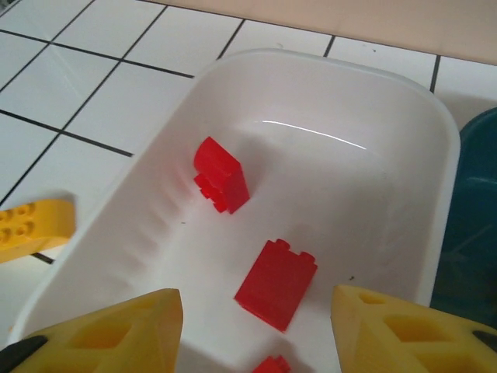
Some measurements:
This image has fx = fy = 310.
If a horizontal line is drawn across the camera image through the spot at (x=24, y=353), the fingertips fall above it.
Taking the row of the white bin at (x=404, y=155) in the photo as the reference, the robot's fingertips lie below it.
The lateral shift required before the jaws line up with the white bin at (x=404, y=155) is 102 millimeters to the right.
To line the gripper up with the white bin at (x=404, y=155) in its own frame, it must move 2 millimeters up.
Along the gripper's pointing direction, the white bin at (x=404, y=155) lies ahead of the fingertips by 126 millimeters.
